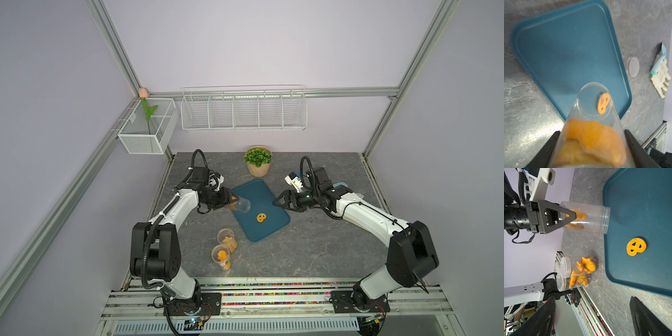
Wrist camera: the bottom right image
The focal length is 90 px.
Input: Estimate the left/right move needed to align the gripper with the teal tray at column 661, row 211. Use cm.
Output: Maybe 14.1 cm right.
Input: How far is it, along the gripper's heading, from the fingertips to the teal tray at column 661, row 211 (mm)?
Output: About 147 mm along the axis.
